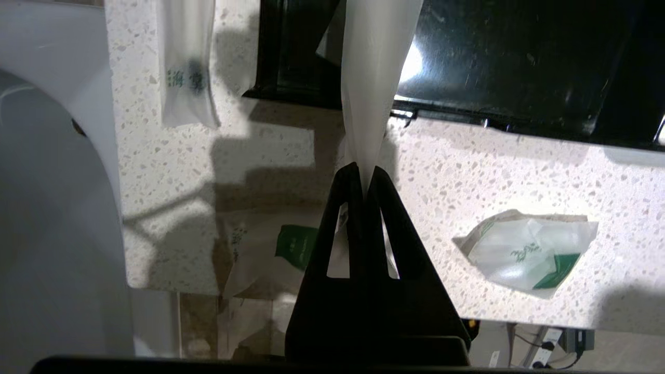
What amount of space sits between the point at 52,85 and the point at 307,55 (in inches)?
16.55

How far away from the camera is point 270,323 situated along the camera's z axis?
4.223ft

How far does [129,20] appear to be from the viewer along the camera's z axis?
7.93 inches

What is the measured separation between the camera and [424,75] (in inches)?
7.96

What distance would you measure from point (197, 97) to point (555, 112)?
217mm

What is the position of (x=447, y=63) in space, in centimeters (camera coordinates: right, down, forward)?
(6.7, -7.7, 20.0)

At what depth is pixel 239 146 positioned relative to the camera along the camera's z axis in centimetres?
22.4

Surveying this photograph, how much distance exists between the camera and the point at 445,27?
195mm

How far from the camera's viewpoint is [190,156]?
226mm

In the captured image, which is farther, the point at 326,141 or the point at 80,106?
the point at 80,106

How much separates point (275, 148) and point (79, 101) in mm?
364

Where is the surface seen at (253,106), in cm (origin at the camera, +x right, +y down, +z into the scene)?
(-5.1, -5.5, 21.6)

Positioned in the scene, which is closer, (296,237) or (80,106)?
(296,237)

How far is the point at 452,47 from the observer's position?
0.197 meters

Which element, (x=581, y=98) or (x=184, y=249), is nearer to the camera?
(x=581, y=98)

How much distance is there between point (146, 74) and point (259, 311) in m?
1.186

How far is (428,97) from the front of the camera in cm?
20.6

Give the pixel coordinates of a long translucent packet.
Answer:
(371,78)
